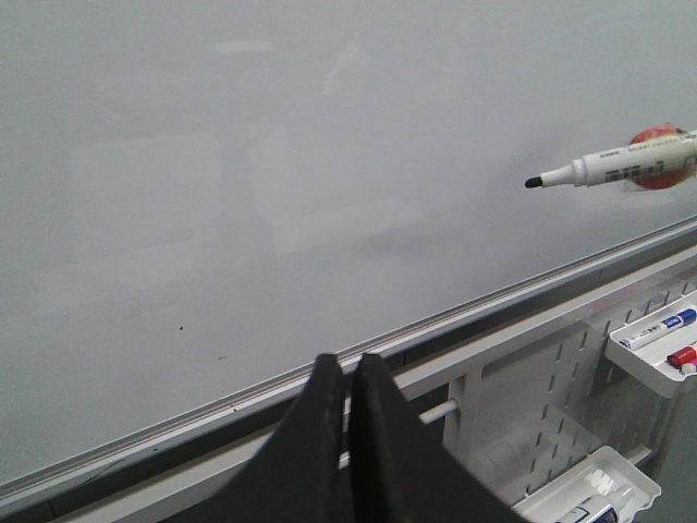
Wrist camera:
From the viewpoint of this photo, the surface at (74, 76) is 22.5 cm away.
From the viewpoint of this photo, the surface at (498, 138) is 37.3 cm away.
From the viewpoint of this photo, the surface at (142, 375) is 29.5 cm away.
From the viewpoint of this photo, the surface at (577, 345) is 57.2 cm away.
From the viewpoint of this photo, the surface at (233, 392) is 33.4 cm away.
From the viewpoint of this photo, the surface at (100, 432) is 29.6 cm away.
